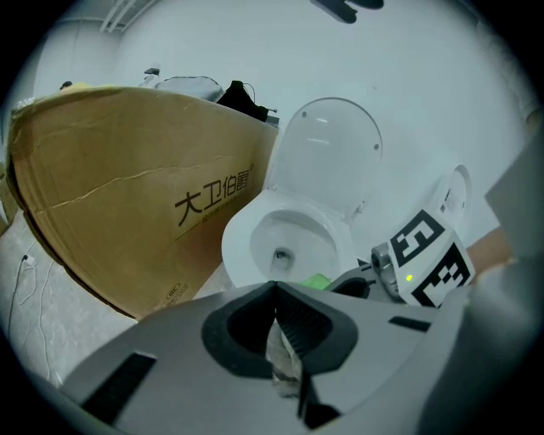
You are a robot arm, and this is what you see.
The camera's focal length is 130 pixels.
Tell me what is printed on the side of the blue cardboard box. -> The box is brown; it has Chinese characters.
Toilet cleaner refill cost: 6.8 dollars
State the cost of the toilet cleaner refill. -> 6.8 dollars
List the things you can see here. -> There is a white toilet, a large cardboard box with items on top, a gripper, a second device with black-and-white square markers, something green, and a white cable on the floor.
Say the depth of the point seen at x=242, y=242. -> About 265mm from the camera.
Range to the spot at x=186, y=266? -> Close to 336mm.
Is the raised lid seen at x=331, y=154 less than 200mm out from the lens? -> No
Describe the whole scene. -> A wide-angle view looks past a gripper toward a white toilet with its lid up against a pale wall. A big brown cardboard box stands to the left with some dark and grey items on top. On the right, a device carrying black-and-white markers is near the toilet, with part of an arm visible beside it.
